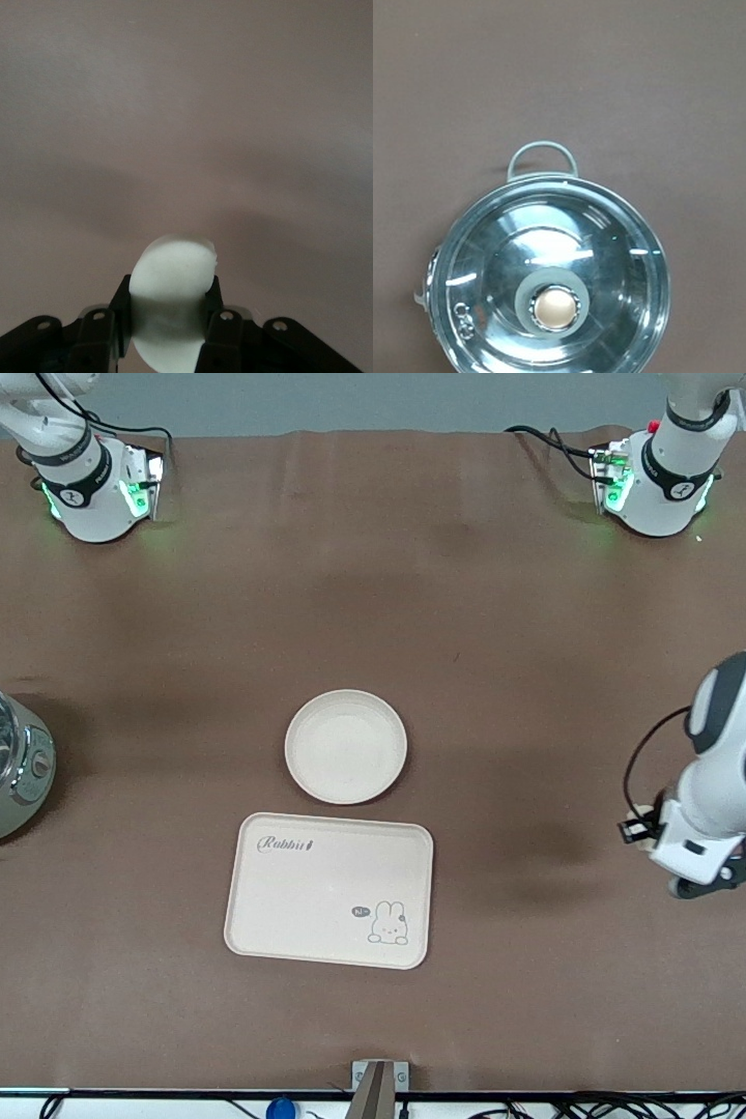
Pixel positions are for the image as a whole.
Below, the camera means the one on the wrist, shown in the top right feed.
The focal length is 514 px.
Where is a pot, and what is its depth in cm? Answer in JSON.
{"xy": [550, 306], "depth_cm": 46.5}
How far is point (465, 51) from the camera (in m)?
0.61
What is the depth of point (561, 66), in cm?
61.7
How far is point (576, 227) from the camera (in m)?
0.60
